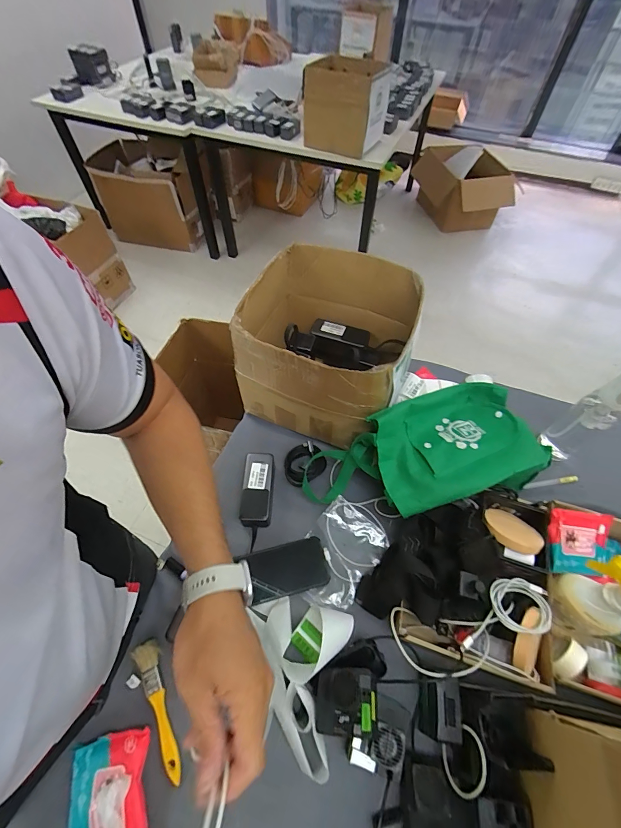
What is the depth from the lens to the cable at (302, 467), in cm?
68.8
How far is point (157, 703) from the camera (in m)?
0.486
